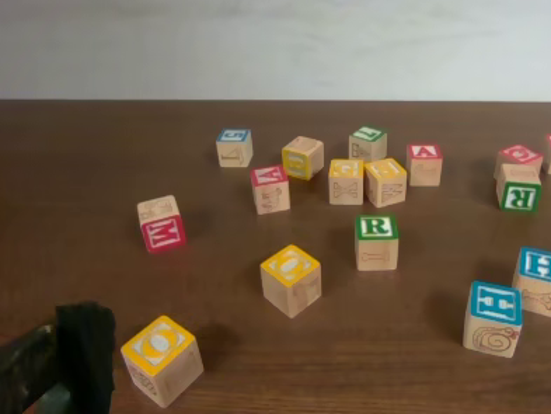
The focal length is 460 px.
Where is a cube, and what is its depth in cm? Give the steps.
Location: (163, 362)
Edge pixels: (139, 333), (188, 385)
Size in pixels = √((188 − 139)² + (385 − 333)²) = 71 px
Real size ≈ 4.1 cm
Depth = focal length × real size / size in pixels = 460 × 4.1 / 71 = 26.6 cm
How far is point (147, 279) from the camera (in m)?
0.340
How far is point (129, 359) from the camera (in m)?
0.246
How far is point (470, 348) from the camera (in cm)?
28.4
